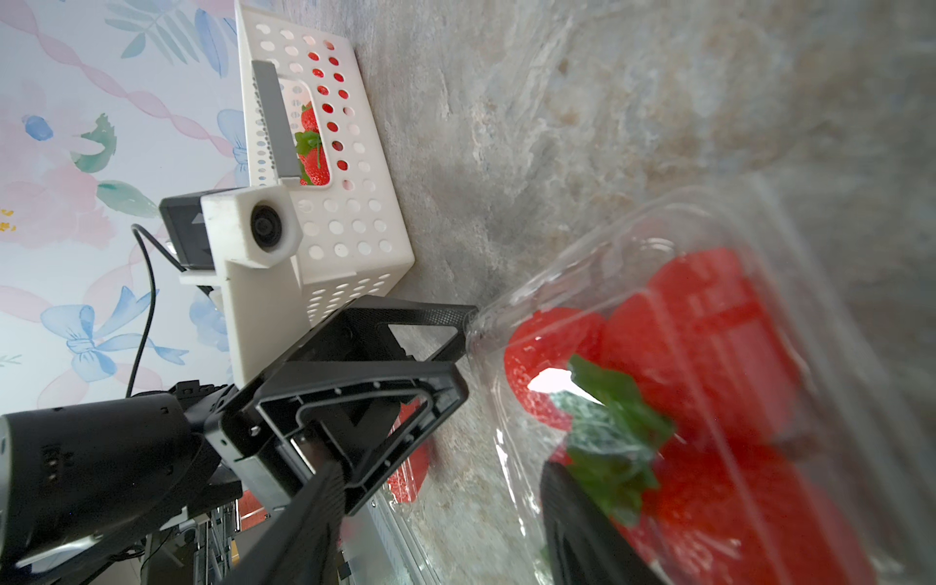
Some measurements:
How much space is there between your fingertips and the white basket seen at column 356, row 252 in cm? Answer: 15.2 cm
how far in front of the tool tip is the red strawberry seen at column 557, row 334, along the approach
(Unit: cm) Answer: 2.4 cm
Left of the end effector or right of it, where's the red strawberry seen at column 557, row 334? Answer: Right
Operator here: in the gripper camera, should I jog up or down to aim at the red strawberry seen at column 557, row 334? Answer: Up
